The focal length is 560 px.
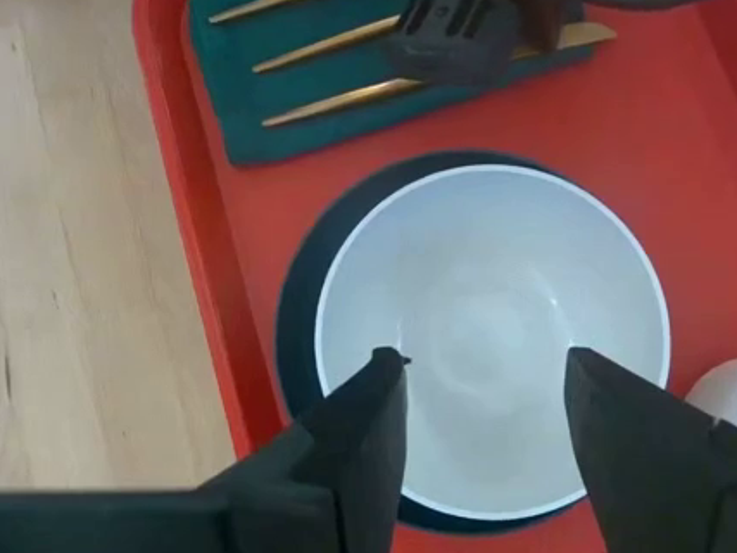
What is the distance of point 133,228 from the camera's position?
35.9 centimetres

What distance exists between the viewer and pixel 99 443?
0.339m

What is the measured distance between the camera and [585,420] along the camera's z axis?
91 mm

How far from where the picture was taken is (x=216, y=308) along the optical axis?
0.320m

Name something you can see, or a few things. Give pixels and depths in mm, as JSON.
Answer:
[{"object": "dark plate", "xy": [301, 306], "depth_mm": 303}]

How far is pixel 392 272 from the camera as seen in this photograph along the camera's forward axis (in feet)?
0.914

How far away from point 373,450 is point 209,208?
288mm

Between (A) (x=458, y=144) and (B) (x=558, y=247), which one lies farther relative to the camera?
(A) (x=458, y=144)

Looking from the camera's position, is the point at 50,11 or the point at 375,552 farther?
the point at 50,11

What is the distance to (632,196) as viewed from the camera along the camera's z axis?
1.043 ft

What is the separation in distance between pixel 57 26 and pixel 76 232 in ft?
0.464

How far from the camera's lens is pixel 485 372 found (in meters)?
0.288

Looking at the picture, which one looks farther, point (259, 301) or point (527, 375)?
point (259, 301)

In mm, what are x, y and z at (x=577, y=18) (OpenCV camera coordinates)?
(127, -157, 330)

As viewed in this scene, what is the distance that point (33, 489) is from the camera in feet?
1.108

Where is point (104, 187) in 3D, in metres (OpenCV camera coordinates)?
(-0.164, -0.055, 0.366)

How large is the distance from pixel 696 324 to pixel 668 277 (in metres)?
0.030

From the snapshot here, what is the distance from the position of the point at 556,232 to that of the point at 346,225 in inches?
4.43
